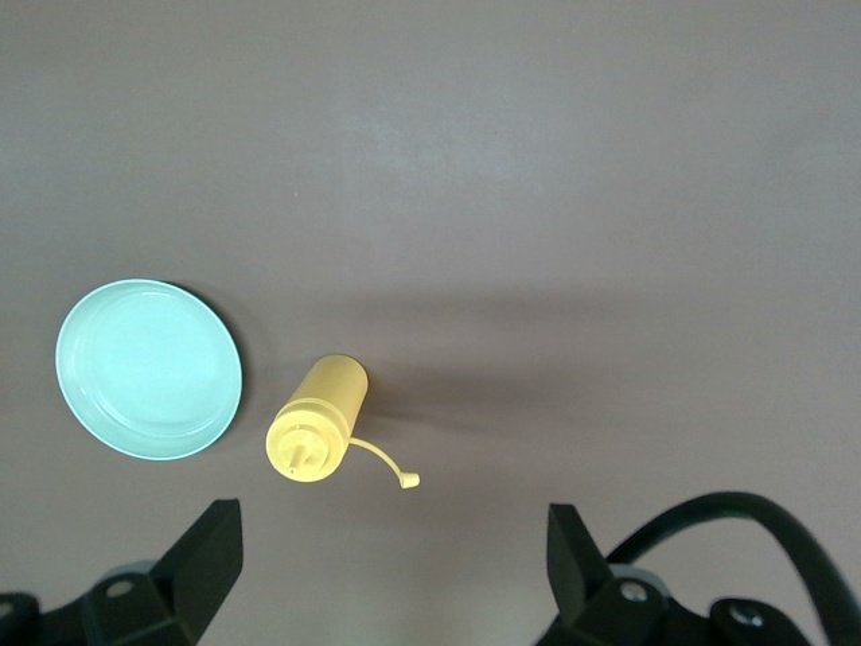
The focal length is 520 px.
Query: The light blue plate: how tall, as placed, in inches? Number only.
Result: 0.8
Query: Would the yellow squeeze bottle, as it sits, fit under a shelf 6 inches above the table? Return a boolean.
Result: False
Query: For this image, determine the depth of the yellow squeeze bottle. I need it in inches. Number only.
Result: 15.8
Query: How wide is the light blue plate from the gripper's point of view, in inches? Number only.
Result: 7.8
